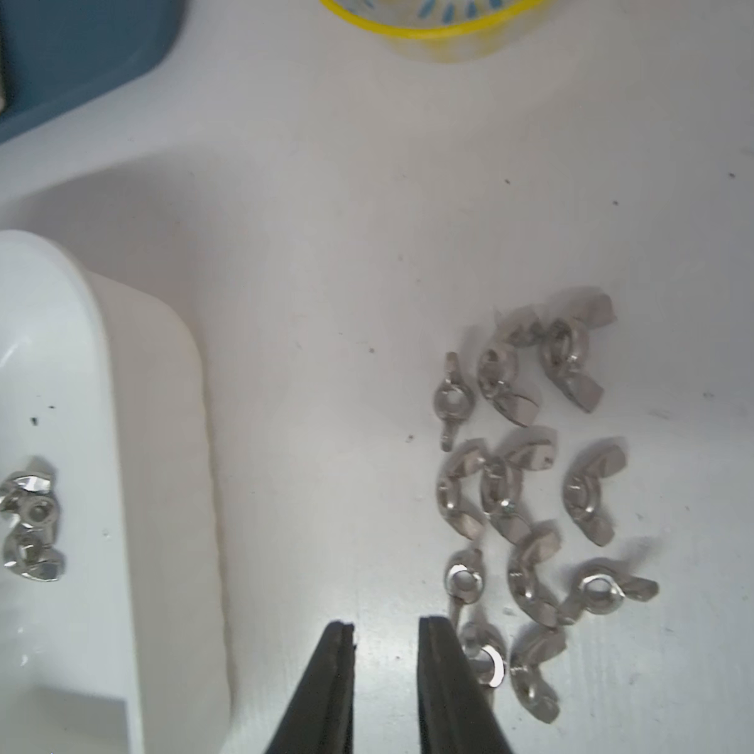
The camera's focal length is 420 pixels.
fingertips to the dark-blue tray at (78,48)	0.280 meters
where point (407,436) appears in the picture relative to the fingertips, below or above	above
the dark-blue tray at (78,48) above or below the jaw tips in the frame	above
